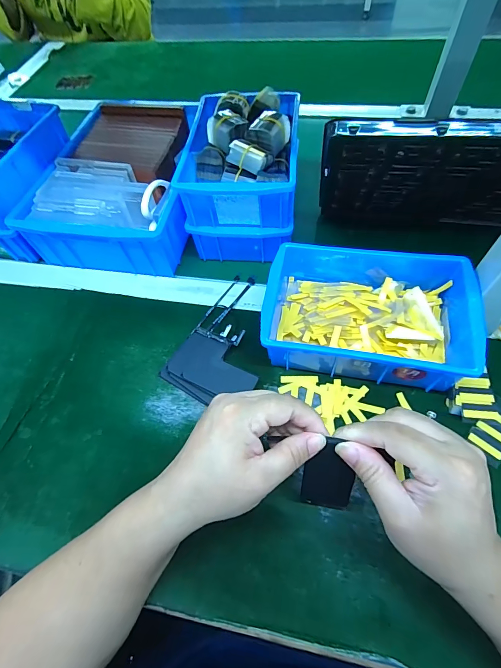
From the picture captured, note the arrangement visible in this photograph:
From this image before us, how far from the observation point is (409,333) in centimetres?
35.0

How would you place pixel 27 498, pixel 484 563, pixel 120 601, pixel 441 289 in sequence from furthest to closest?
1. pixel 441 289
2. pixel 27 498
3. pixel 120 601
4. pixel 484 563

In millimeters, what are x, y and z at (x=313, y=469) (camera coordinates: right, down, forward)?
(50, 109, 272)

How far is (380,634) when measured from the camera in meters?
0.254

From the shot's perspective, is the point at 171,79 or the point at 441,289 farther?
the point at 171,79

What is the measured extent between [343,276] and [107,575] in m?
0.360

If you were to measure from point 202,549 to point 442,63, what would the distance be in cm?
76.4

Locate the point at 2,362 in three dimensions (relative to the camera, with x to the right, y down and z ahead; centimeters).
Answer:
(-29.9, 3.4, 40.7)

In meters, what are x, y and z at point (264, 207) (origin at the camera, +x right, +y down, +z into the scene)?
(0.016, -0.141, 0.377)

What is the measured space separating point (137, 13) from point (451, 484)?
1.322 metres

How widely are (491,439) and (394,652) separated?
196 mm

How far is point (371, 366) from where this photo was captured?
359 millimetres

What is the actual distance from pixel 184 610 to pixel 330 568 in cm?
12.2

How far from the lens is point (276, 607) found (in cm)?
26.7

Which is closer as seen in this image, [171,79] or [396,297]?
[396,297]

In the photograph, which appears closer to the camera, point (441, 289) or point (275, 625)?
point (275, 625)

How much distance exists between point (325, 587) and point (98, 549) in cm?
18.0

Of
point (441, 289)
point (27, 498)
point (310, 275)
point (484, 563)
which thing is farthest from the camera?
point (310, 275)

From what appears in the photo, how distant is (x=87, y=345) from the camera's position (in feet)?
1.335

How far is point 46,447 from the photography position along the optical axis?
345mm

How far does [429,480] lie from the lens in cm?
19.0

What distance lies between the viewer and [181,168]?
15.26 inches

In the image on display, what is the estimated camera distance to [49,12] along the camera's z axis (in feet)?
3.235
